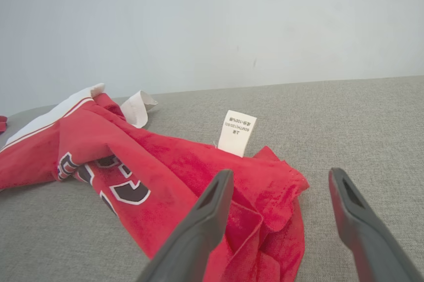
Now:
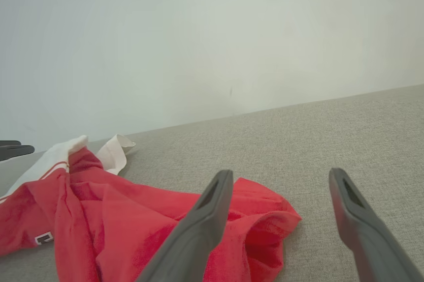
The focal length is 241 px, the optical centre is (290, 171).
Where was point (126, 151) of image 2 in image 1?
[148, 109]
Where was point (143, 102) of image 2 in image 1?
[165, 64]
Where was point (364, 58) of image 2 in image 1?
[399, 40]
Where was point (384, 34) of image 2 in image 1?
out of view
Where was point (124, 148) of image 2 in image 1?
[147, 105]
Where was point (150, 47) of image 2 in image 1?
[178, 7]
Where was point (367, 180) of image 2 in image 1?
[395, 163]
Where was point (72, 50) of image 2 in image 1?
[100, 3]
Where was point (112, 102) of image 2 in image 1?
[135, 61]
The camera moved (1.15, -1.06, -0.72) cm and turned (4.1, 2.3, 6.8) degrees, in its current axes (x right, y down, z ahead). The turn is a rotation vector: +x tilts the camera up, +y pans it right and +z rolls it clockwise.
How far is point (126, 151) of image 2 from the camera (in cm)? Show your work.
In image 1: (148, 109)
Lens distortion: small
Corrected for the turn = (148, 109) rotated by (-4.1, -2.3, -6.8) degrees = (131, 144)
Shift in y = 144 - 151 = -7 px, too small to triangulate
Depth ≈ 34.9 cm
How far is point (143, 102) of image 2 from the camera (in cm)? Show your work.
In image 1: (165, 64)
Lens distortion: small
Corrected for the turn = (165, 64) rotated by (-4.1, -2.3, -6.8) degrees = (145, 98)
Shift in y = 98 - 102 = -4 px, too small to triangulate
Depth ≈ 57.4 cm
